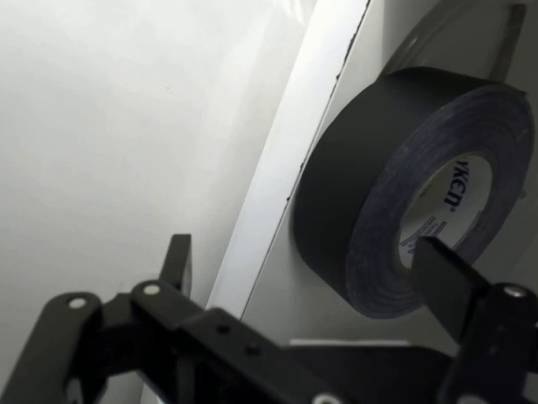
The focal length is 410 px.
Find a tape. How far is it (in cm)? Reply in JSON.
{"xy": [414, 173], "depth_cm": 20.9}
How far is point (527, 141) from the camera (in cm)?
24.7
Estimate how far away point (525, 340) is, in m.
0.088
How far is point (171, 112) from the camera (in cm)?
24.6
